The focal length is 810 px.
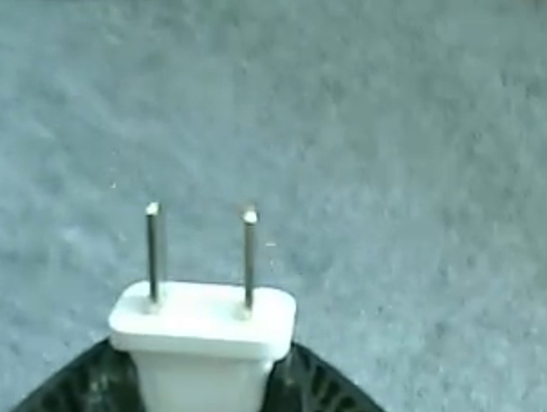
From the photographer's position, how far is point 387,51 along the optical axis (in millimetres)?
287

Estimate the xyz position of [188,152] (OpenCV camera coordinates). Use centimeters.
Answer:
(-2.7, -1.7, 25.7)

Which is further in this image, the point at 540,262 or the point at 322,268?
the point at 540,262

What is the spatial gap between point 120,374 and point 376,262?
0.170 metres

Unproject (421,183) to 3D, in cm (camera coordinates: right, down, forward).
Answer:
(5.2, -0.8, 28.7)

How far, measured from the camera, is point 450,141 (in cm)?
29.3

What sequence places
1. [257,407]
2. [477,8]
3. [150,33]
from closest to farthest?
[257,407], [150,33], [477,8]

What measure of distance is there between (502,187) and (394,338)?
0.231ft

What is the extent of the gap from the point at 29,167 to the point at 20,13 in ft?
0.152

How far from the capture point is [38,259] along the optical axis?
0.777ft

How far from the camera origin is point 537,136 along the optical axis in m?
0.307

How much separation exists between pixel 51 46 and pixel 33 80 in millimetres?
12

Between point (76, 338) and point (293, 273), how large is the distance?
7.2 cm

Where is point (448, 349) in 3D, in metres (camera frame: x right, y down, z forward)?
(0.061, 0.050, 0.285)

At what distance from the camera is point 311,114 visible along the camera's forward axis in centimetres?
27.4

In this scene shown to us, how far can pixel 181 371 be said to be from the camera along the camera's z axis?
0.121m

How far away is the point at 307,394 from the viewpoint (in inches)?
4.45

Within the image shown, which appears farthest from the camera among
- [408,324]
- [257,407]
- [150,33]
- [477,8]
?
[477,8]

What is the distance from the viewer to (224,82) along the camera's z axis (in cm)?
26.4

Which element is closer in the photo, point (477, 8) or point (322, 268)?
point (322, 268)

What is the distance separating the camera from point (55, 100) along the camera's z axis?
24.3cm
